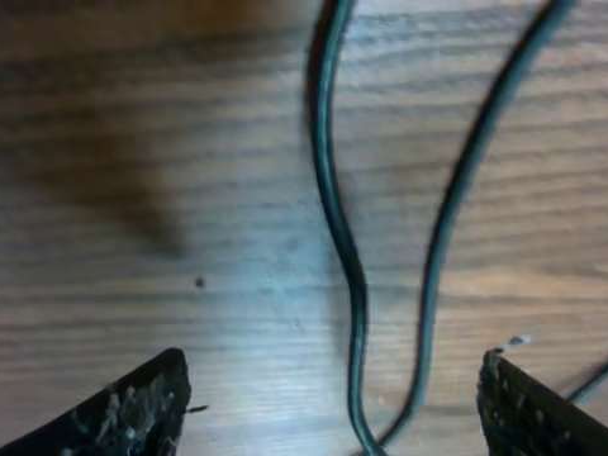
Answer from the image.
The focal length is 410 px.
> Which lies at the greater depth: point (566, 188) or point (361, 359)?
Point (361, 359)
> How far is point (584, 388) from where the picture was taken?
17 cm
> Give the depth of point (165, 305) relative to the camera.
12 cm
> Which has the larger depth value, point (91, 367) or point (421, 66)?
Point (91, 367)
> point (570, 124) further than 6 cm from cam
Yes
